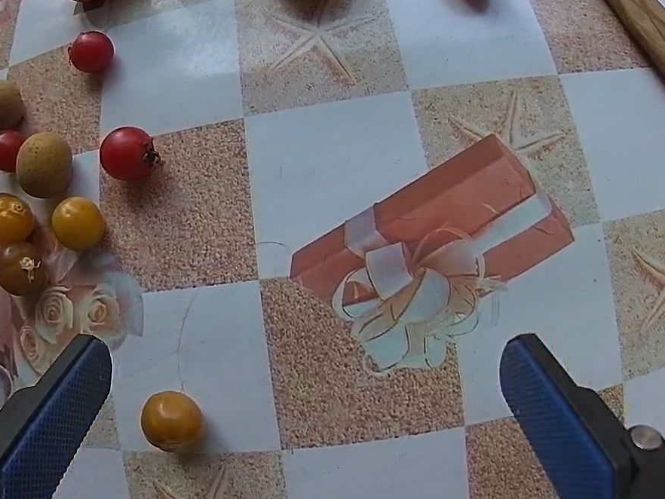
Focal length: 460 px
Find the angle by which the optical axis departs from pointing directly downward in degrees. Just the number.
8

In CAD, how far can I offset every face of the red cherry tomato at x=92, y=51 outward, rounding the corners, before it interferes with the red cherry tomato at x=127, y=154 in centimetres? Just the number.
4

